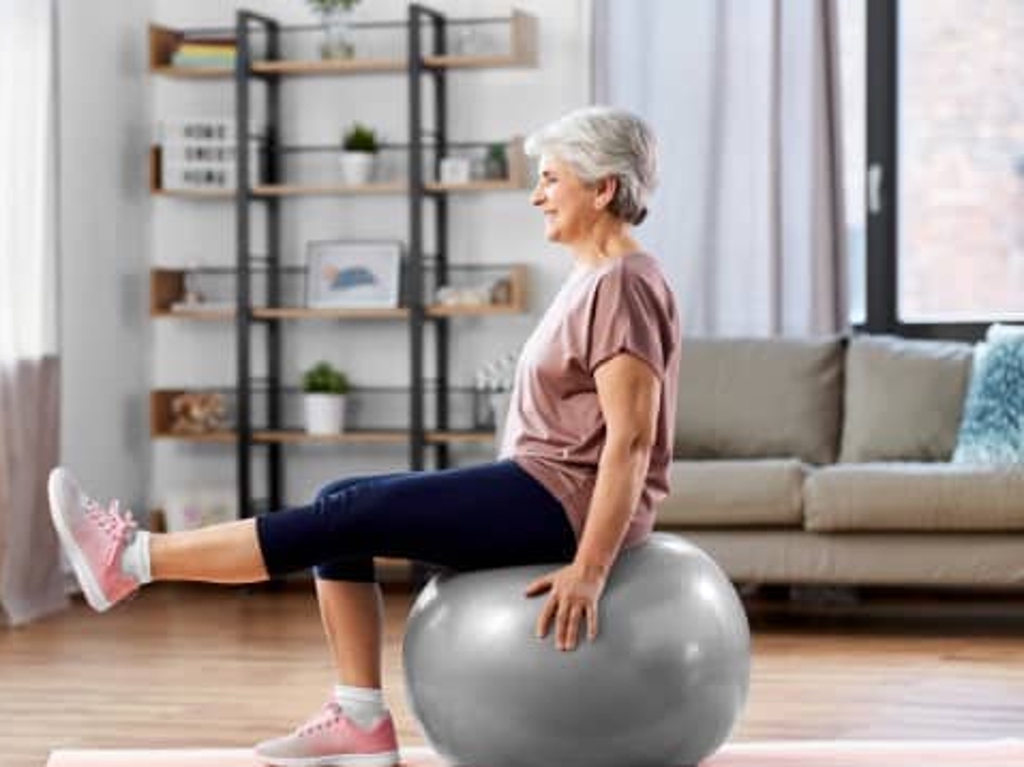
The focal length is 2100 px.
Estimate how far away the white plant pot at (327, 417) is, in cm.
668.4
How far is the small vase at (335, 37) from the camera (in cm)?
676.2
